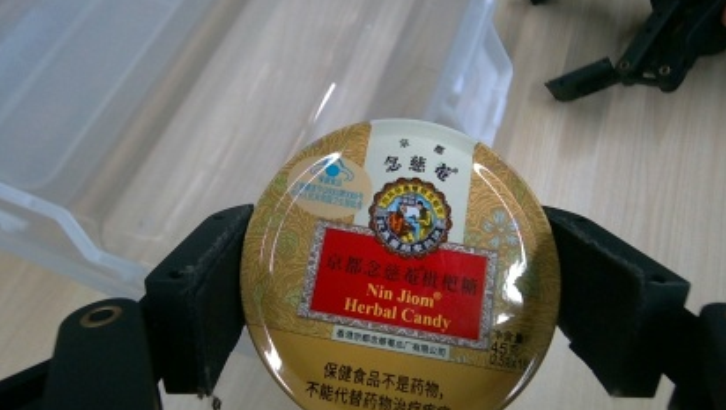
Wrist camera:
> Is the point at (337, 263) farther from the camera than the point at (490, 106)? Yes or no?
no
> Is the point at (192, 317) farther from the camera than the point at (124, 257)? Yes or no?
no
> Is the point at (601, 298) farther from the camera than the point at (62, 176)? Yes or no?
no
